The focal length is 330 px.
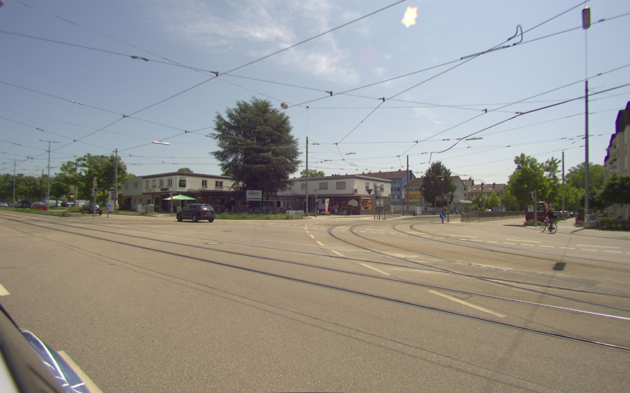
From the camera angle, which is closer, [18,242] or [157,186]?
[18,242]

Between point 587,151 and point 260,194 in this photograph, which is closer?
point 587,151

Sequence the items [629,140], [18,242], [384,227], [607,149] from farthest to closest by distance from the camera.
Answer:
[607,149]
[629,140]
[384,227]
[18,242]

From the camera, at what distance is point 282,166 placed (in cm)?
5050

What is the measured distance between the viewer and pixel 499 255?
34.4 feet

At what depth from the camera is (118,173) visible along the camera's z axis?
6228cm

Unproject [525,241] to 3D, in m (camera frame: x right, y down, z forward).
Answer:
(10.55, 2.22, 16.04)

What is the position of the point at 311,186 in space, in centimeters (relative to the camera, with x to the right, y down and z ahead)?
(27, -172, 6462)

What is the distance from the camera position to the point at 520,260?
9.47 m

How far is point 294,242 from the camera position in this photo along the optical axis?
13.6m

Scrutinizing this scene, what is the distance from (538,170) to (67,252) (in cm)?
4005

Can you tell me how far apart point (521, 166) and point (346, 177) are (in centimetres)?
2878

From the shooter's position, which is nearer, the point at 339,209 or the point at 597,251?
the point at 597,251

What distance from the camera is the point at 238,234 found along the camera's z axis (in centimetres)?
1658

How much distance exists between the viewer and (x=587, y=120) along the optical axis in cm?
2729

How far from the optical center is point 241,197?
5547 centimetres

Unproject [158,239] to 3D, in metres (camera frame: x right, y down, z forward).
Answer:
(-6.36, 1.82, 13.76)

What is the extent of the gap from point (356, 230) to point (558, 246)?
37.5 feet

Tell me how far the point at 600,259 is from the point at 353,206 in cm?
5043

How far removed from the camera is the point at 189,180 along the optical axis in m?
58.0

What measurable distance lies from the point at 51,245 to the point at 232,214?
34.5 meters

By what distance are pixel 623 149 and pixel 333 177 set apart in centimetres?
4589

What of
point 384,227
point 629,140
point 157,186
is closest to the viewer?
point 384,227
